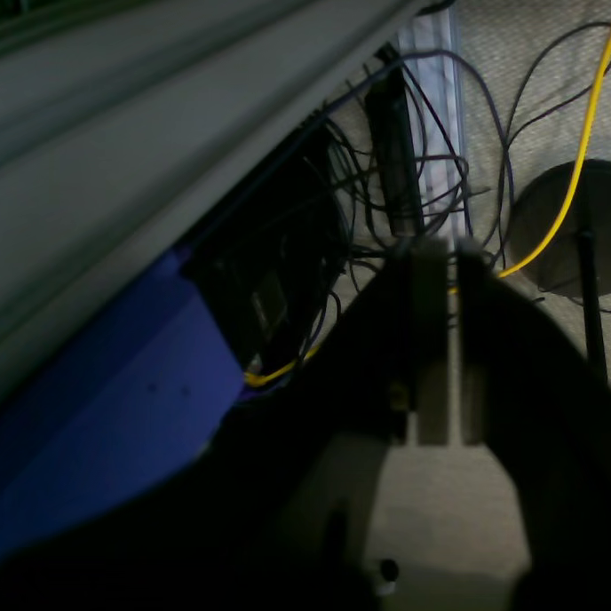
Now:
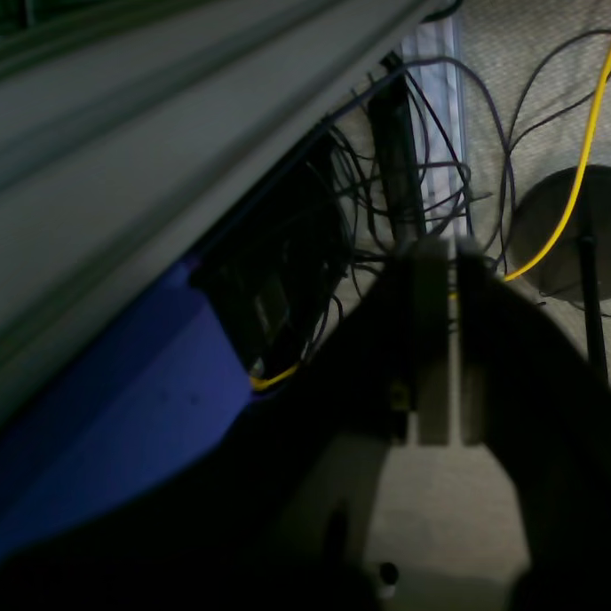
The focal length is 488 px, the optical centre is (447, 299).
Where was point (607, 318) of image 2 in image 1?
[605, 313]
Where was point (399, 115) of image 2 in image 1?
[396, 108]
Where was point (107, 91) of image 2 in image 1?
[93, 75]
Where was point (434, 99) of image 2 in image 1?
[431, 92]
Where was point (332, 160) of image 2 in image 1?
[329, 154]
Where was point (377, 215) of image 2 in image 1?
[375, 210]
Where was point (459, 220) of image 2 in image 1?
[457, 215]
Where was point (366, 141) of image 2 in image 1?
[363, 136]
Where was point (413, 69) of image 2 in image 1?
[410, 62]
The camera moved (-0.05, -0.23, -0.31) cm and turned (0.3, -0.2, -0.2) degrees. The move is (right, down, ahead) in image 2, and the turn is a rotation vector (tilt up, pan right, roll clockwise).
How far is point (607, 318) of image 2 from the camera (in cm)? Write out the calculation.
In image 1: (605, 313)
Lens distortion: small
With the camera's turn undone = (605, 313) rotated by (-0.3, 0.2, 0.2) degrees = (607, 316)
Parallax in y = 316 - 318 = -2 px, too small to triangulate
Depth by eye ≈ 80.1 cm
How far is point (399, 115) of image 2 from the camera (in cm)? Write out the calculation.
In image 1: (396, 108)
Lens distortion: small
With the camera's turn undone = (396, 108) rotated by (-0.3, 0.2, 0.2) degrees = (398, 111)
Parallax in y = 111 - 115 = -4 px, too small to triangulate
Depth by eye ≈ 59.3 cm
